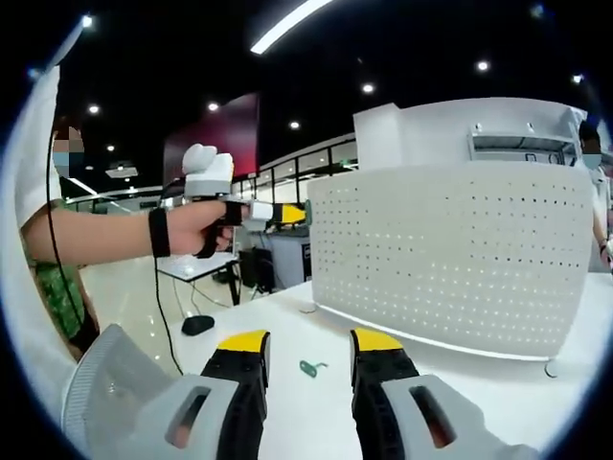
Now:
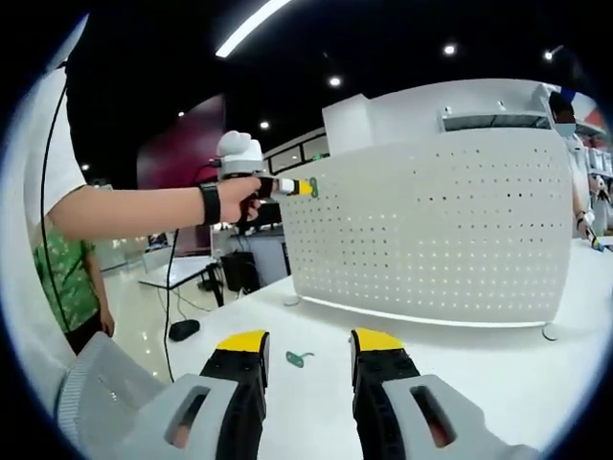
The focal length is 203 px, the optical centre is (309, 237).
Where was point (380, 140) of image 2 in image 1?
[409, 151]
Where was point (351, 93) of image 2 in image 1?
[382, 101]
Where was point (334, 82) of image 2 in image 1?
[367, 89]
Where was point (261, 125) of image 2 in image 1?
[292, 125]
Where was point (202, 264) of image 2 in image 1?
[222, 261]
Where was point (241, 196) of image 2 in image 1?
moved
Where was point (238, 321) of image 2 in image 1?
[253, 322]
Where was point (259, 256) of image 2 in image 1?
[278, 255]
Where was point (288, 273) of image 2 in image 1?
[305, 277]
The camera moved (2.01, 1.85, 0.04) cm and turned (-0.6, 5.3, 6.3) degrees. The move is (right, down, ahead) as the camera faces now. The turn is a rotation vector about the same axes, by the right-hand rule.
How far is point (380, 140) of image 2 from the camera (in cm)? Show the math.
Same point in image 1: (409, 151)
Lens distortion: too large to triangulate
Estimated depth ≈ 256.0 cm
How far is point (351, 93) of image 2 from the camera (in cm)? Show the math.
Same point in image 1: (382, 101)
Lens distortion: too large to triangulate
Estimated depth ≈ 263.7 cm
